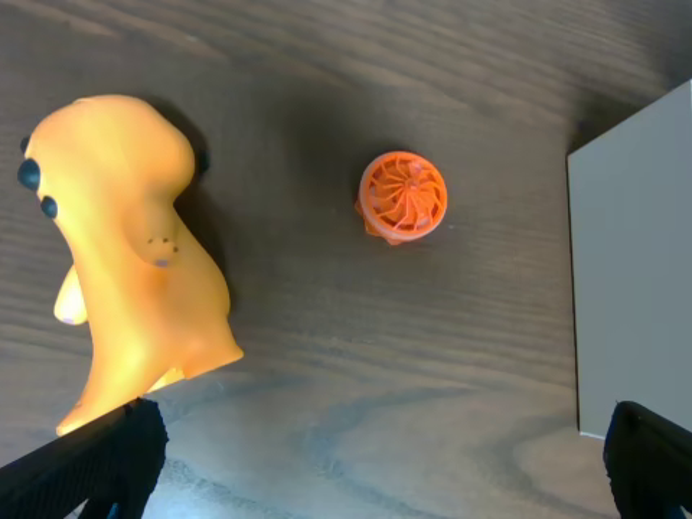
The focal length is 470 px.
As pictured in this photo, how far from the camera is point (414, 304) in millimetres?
280

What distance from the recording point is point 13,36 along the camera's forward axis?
0.267 m

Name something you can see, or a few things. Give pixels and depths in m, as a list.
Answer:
- box wall (642,274): 0.241 m

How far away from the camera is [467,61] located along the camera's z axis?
0.319 m

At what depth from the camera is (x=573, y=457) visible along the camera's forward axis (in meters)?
0.280

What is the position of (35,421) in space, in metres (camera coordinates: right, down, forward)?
(-0.149, 0.078, 0.235)

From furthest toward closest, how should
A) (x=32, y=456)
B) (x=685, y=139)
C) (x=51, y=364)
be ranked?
1. (x=51, y=364)
2. (x=685, y=139)
3. (x=32, y=456)

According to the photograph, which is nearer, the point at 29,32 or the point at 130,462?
the point at 130,462

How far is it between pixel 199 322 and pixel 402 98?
0.194 m

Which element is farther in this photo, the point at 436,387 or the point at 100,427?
the point at 436,387

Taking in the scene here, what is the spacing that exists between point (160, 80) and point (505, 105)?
221 millimetres

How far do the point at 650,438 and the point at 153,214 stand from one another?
190mm

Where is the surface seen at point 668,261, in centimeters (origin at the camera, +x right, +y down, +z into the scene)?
(16.3, 0.1, 22.4)

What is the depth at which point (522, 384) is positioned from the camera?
0.283 meters

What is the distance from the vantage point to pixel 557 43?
1.105 feet

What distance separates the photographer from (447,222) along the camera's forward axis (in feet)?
0.965

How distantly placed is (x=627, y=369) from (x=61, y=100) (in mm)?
346

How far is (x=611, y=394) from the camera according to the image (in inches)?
10.18
